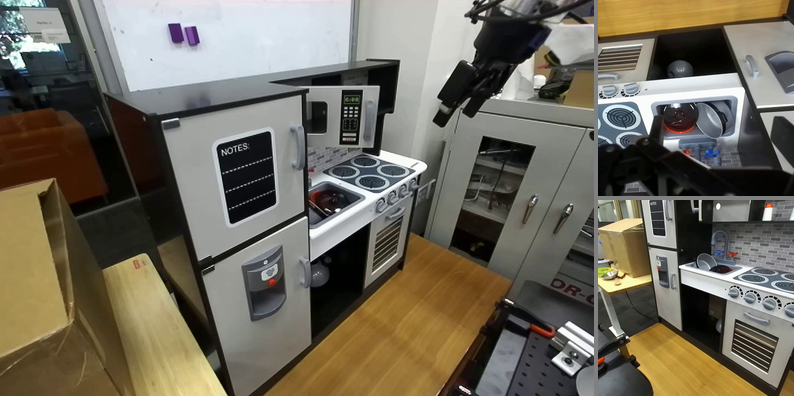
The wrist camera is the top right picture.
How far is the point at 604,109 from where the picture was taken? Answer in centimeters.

The depth is 59.5 cm.

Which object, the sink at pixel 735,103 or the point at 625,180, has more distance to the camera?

Looks like the sink at pixel 735,103.

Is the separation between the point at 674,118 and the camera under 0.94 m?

Yes.

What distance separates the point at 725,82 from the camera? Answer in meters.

It's about 0.601 m away.

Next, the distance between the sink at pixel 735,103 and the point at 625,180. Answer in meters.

Best guess: 0.510 m.

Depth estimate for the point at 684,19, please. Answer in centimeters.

About 94.4 cm.

